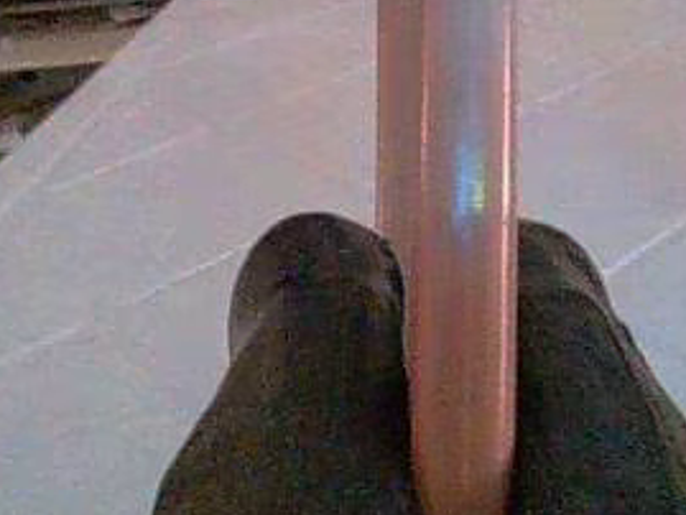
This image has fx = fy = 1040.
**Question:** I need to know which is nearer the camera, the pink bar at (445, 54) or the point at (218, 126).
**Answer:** The pink bar at (445, 54)

